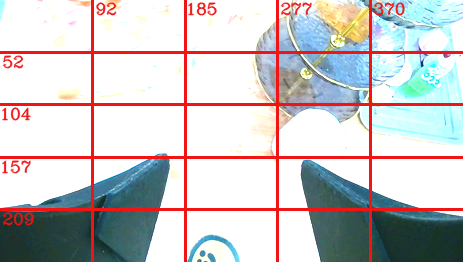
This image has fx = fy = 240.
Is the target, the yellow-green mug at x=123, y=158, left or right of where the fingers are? left
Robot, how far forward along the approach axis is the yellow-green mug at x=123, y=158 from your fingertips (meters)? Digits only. 0.091
